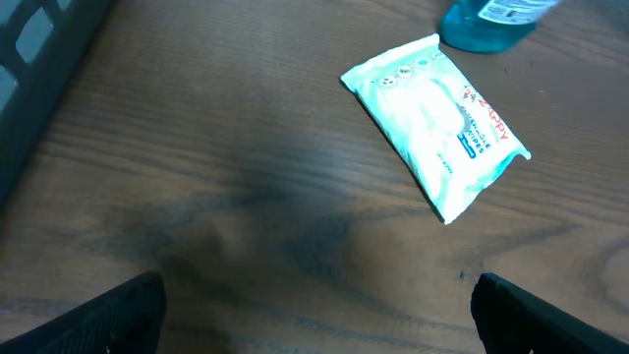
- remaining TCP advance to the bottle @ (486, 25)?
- approximately 22.6 cm
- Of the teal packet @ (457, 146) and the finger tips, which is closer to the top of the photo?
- the teal packet @ (457, 146)
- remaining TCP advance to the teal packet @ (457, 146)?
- approximately 12.1 cm
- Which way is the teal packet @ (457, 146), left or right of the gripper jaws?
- right
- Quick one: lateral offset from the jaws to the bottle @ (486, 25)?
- right: 14.3 cm
